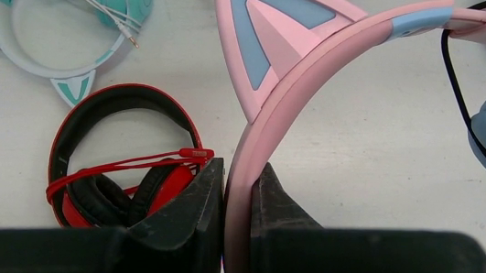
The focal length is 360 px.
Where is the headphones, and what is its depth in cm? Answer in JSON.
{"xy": [85, 198], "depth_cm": 32.3}
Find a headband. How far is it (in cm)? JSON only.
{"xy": [110, 101], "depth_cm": 40.8}
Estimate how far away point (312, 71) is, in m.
0.12
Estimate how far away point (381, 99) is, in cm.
46.7
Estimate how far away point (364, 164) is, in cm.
44.5
